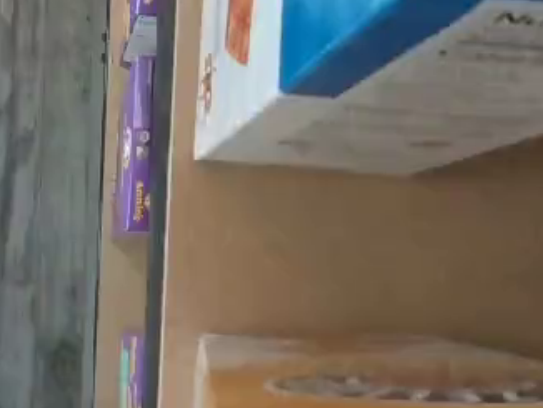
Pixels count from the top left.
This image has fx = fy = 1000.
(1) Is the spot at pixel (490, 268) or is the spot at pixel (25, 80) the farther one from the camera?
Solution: The spot at pixel (25, 80).
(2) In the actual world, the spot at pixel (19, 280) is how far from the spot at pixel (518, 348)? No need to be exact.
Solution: About 753 millimeters.
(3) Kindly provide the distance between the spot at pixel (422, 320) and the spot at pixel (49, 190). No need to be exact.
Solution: About 747 millimeters.
